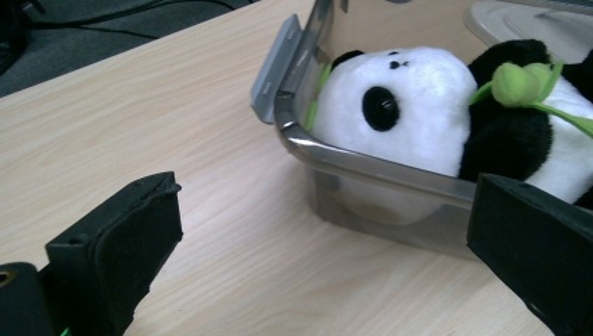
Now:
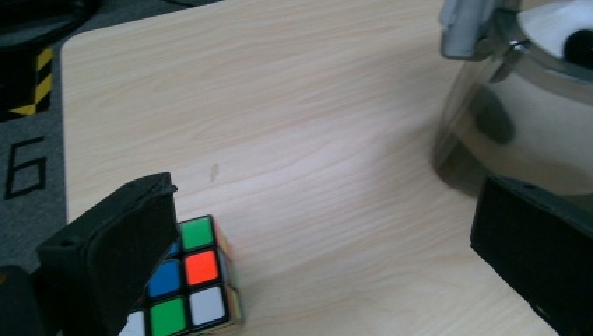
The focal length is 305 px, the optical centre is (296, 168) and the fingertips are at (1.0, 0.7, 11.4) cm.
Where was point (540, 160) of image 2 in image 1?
[363, 202]
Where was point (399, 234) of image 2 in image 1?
[277, 274]
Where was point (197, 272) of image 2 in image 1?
out of view
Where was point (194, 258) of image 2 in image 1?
out of view
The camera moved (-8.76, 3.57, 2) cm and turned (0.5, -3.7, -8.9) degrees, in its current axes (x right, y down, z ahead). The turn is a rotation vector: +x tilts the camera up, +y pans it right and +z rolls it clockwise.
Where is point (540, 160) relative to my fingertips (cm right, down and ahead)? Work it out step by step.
Same point in image 1: (363, 202)
Lens distortion: small
Corrected for the turn = (363, 202) rotated by (-0.5, 3.7, 8.9) degrees = (378, 217)
Disparity in x = 378 - 540 = -162 px
Pixels from centre = 378 - 296 = 82 px
Depth = (focal length * move right - pixels from centre * move ahead) / disparity = (305 * (-8.76) - 82 * 2) / (-162) = (-2671.8 - 164) / (-162) = -2835.8 / (-162) = 17.5 cm
Right of the camera ~ 14.2 cm
Down from the camera ~ -0.5 cm
From the fingertips = (right, down, depth) - fingertips = (14.2, -0.5, 17.5) - (1.0, 0.7, 11.4) = (13.2, -1.2, 6.1) cm
Between the fingers? no
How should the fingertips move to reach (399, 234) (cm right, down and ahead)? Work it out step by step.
Same point in image 1: (277, 274)
Lens distortion: small
Corrected for the turn = (277, 274) rotated by (-0.5, 3.7, 8.9) degrees = (280, 274)
Disparity in x = 280 - 399 = -119 px
Pixels from centre = 280 - 296 = -16 px
Depth = (focal length * move right - pixels from centre * move ahead) / disparity = (305 * (-8.76) - (-16) * 2) / (-119) = (-2671.8 - (-32)) / (-119) = -2639.8 / (-119) = 22.2 cm
Right of the camera = (x - centre x) * depth / focal length = (399 - 296) * 22.2 / 305 = 7.5 cm
Down from the camera = (y - centre y) * depth / focal length = (234 - 168) * 22.2 / 305 = 4.8 cm
From the fingertips = (right, down, depth) - fingertips = (7.5, 4.8, 22.2) - (1.0, 0.7, 11.4) = (6.5, 4.1, 10.8) cm
Between the fingers? no
